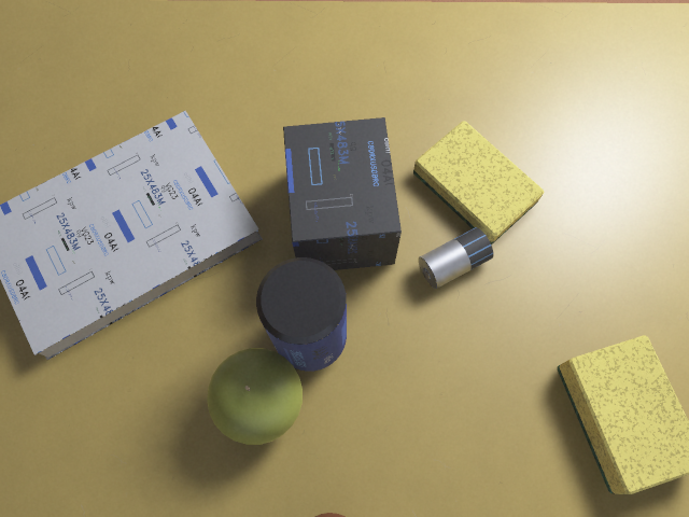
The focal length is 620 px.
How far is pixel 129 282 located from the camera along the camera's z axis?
1.824 feet

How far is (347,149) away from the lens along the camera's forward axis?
0.535 meters

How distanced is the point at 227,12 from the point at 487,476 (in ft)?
1.800

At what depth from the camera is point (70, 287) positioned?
0.555 m

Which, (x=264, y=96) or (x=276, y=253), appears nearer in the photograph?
(x=276, y=253)

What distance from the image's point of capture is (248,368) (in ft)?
1.587

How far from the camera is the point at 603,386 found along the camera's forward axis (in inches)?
20.10

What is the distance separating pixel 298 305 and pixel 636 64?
0.474m

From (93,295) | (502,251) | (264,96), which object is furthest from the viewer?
(264,96)

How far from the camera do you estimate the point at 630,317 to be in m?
0.567

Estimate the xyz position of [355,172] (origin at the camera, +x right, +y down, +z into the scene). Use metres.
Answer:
(0.010, -0.073, 0.528)

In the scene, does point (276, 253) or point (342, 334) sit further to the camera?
point (276, 253)

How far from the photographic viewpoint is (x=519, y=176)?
59.0cm

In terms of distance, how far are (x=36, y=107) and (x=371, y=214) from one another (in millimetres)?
392

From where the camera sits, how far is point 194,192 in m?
0.586

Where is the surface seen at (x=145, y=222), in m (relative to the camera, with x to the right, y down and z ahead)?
(-0.185, -0.034, 0.576)

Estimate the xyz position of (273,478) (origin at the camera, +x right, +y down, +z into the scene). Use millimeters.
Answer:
(-60, 186, 522)

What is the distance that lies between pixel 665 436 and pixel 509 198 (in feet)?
0.788

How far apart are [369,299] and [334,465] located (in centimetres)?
15.0

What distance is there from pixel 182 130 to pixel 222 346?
21.7 cm

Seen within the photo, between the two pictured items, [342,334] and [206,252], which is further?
[206,252]

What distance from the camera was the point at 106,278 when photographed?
0.557 meters

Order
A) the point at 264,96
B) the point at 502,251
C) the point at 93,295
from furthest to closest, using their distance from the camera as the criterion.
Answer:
the point at 264,96, the point at 502,251, the point at 93,295
